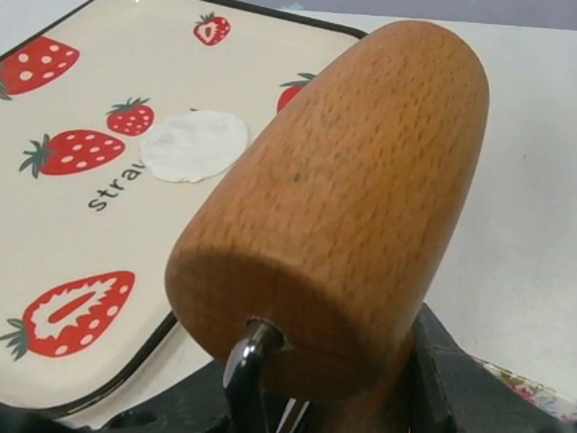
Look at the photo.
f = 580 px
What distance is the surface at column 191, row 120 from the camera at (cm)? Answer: 42.0 cm
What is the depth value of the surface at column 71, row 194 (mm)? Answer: 380 mm
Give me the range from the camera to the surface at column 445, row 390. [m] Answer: 0.082 m
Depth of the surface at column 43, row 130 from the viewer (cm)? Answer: 43.0 cm
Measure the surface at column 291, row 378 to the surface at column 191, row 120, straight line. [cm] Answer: 36.8 cm
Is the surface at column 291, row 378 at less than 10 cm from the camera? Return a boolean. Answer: true
